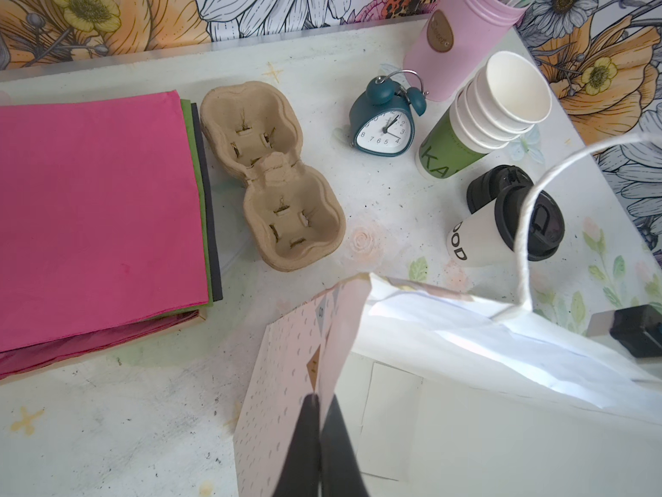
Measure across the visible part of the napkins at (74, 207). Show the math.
Real size ≈ 19.9 cm
Edges: (66, 103), (84, 333)
Size in the image = √((84 - 66)² + (333 - 103)²) = 231 px
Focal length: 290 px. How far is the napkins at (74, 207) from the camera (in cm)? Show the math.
Depth = focal length × real size / size in the image = 290 × 19.9 / 231 = 25.0 cm
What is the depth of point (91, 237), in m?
0.264
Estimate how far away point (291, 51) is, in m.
0.451
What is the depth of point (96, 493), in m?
0.260
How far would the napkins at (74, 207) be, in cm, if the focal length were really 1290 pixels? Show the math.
Depth = focal length × real size / size in the image = 1290 × 19.9 / 231 = 111.1 cm
